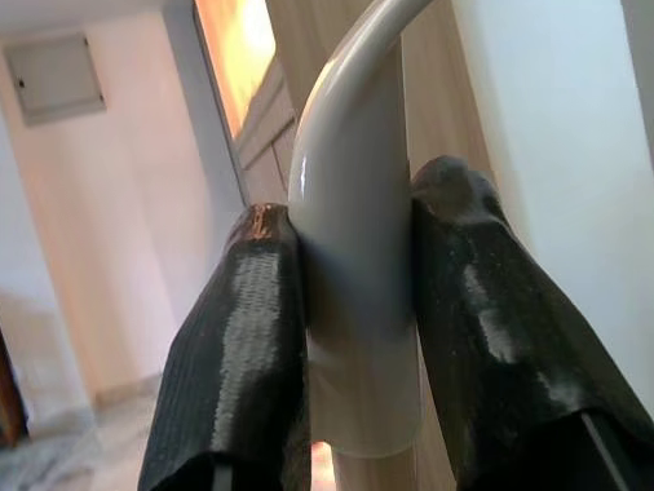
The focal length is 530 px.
(1) please estimate depth for the spot at x=319, y=228
Report lengths in centimetres.
Solution: Approx. 8.2 centimeters.
(2) distance from camera to the spot at x=385, y=305, in centimetres?
Solution: Approx. 8.8 centimeters.
(3) From the camera, how far is the spot at x=605, y=4, in centimetres?
Solution: Approx. 89.0 centimeters.
(4) 14 centimeters: is the spot at x=365, y=283 farther than that from the camera? Answer yes or no.
Solution: No.
(5) How far back from the lens is the spot at x=369, y=163, in centimetres?
Solution: Approx. 7.8 centimeters.
(6) I'm wondering how far the spot at x=337, y=318 is from the spot at x=365, y=283. Report lengths in centimetres.
Solution: Approx. 0.8 centimeters.
